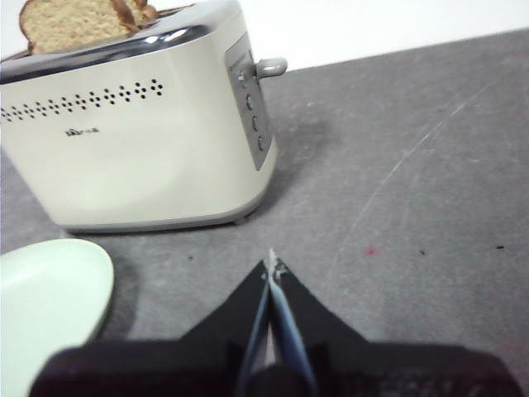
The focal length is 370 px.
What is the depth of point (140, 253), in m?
0.36
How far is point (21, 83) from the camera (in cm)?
29.6
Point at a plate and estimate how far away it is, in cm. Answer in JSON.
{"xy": [58, 281], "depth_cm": 34.3}
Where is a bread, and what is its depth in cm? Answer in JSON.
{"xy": [55, 25], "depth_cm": 35.3}
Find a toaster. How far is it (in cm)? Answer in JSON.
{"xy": [138, 131], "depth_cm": 30.7}
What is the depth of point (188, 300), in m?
0.30
